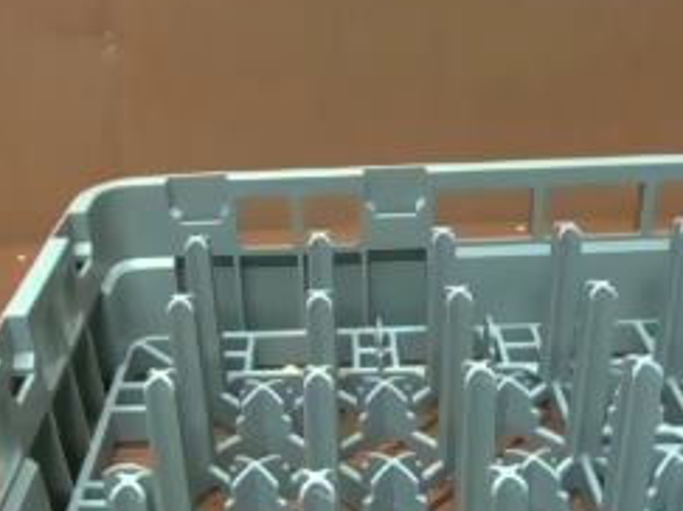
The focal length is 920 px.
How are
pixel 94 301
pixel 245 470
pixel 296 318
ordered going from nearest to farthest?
pixel 245 470 < pixel 94 301 < pixel 296 318

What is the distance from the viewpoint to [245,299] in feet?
1.52

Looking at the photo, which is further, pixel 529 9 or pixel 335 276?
pixel 529 9

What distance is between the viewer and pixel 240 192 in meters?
0.44

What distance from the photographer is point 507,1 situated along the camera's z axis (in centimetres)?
57.2

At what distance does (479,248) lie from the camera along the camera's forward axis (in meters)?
0.45

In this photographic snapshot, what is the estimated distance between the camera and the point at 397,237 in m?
0.45

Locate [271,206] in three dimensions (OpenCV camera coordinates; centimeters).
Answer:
(-3.7, -2.6, 47.6)

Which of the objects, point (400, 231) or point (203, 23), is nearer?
point (400, 231)

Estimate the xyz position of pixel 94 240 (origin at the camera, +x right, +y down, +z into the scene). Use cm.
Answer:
(-11.5, -0.7, 41.9)

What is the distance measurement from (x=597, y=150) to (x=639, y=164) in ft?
0.65

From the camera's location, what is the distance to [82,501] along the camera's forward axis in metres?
0.36

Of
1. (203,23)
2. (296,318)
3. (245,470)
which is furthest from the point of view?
(203,23)

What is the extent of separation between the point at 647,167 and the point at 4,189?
0.42 metres

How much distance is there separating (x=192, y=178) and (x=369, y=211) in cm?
8.7

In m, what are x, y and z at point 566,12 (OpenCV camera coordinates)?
(0.139, -0.151, 0.576)

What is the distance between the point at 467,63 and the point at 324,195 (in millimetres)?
194

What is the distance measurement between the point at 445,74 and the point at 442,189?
0.18 metres

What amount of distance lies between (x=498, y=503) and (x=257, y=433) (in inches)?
6.14

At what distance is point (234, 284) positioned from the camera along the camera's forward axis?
1.501 ft

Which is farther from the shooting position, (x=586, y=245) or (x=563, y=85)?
(x=563, y=85)

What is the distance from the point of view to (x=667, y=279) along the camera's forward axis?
0.45 metres

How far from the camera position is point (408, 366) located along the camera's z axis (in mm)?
466
